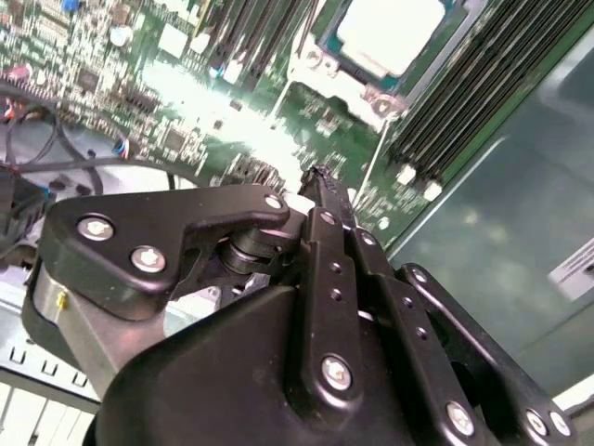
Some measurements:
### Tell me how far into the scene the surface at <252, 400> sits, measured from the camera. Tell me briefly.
6.1 centimetres from the camera.

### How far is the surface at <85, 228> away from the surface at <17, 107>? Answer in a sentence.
My estimate is 20.9 centimetres.

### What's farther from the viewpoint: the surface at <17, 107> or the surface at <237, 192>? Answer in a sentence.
I'd go with the surface at <17, 107>.

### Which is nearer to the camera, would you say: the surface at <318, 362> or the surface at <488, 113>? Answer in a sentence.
It's the surface at <318, 362>.

